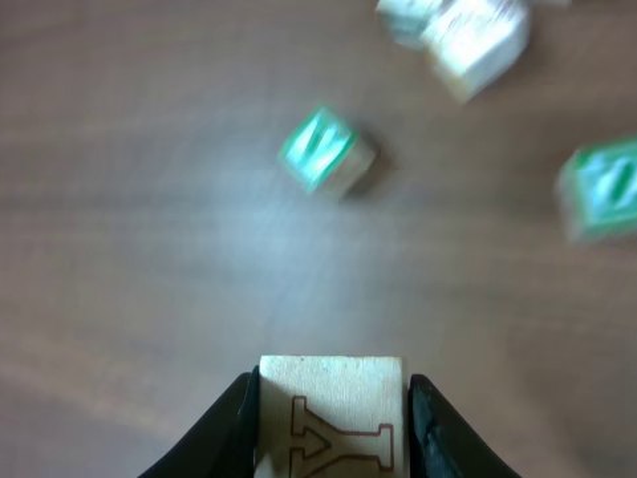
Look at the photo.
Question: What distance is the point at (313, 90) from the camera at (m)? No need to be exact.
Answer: Approx. 0.25 m

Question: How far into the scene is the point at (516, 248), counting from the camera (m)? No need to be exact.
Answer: Approx. 0.19 m

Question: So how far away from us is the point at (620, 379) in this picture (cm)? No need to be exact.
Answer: Approx. 17 cm

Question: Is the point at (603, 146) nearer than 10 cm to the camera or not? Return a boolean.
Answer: False

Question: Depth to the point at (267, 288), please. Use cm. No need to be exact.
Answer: Approx. 24 cm

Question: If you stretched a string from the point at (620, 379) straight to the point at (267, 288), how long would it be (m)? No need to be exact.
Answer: Approx. 0.17 m

